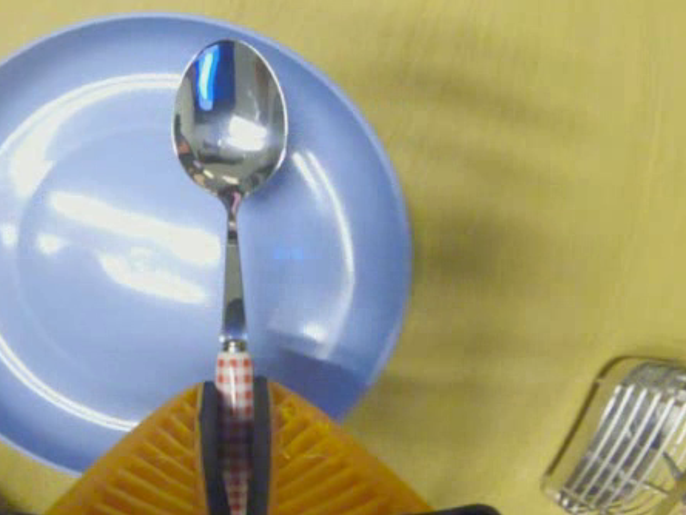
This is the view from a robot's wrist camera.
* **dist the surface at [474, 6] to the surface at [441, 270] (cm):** 15.8
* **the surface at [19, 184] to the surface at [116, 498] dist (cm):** 16.6
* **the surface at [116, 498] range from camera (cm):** 8.4
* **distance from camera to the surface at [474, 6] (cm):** 23.3
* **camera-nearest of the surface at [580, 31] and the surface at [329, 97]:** surface at [329, 97]
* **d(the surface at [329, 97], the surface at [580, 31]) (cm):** 17.5
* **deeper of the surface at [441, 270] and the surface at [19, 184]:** surface at [441, 270]
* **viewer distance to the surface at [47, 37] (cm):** 16.2
